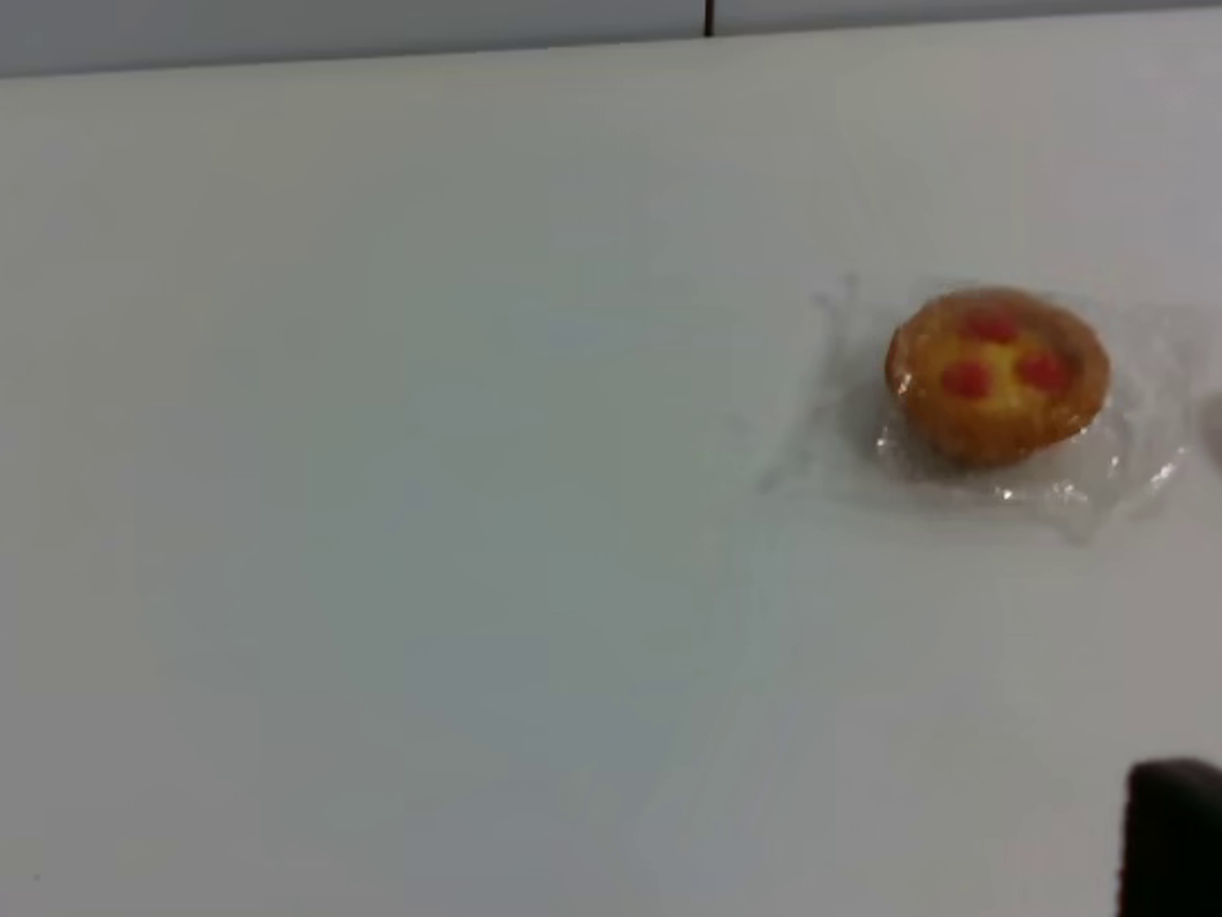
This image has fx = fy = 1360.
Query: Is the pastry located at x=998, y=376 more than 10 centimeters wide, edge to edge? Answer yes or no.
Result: No
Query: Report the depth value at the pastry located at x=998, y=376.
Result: 47.6 centimeters
